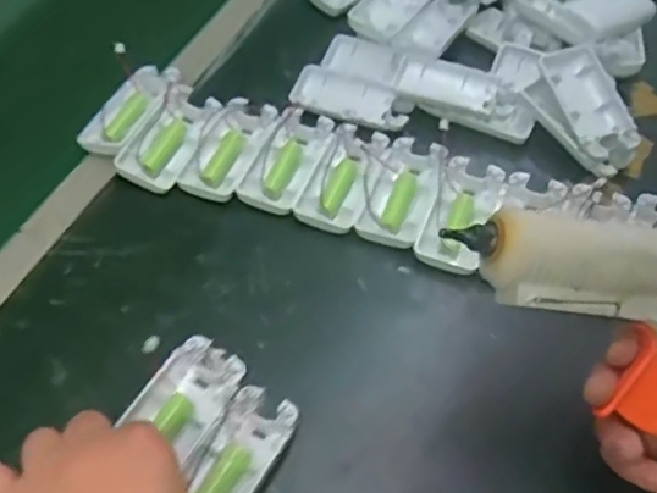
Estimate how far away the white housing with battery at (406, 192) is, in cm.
50.5
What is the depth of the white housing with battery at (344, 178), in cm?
51.4
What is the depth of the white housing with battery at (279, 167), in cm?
52.8
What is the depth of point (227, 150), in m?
0.521
